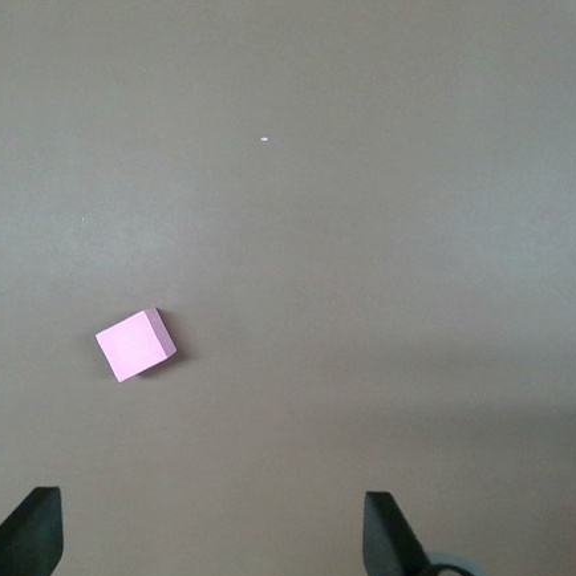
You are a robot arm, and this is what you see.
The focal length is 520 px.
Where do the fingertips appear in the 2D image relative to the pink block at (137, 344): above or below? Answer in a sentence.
The fingertips appear below the pink block at (137, 344) in the 2D image.

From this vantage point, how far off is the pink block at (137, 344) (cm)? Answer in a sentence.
The camera's distance to the pink block at (137, 344) comes out to 56.7 cm.

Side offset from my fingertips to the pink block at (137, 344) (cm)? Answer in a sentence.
The off-center distance of the pink block at (137, 344) from the gripper centerline is 11.0 cm to the left.

